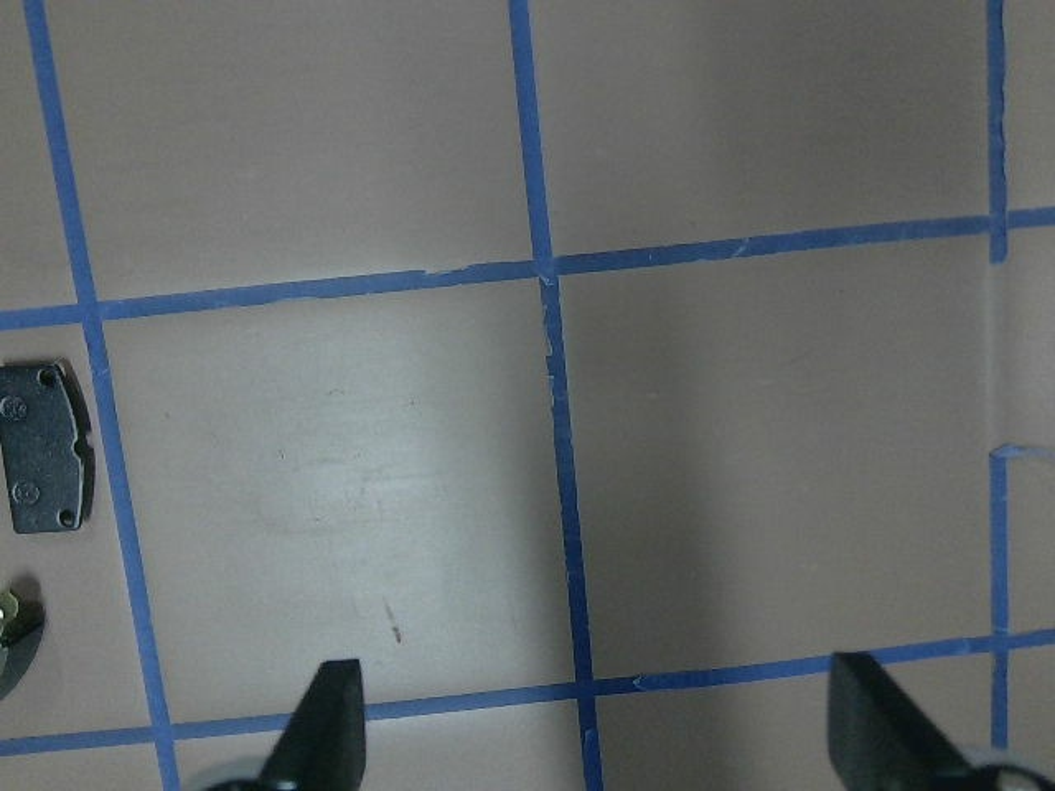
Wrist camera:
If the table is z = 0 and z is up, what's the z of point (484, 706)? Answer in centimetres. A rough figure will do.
Its height is 0 centimeters.
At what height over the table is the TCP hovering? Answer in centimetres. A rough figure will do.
The drop is 26 centimeters.
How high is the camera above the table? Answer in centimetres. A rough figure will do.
It's 41 centimeters up.
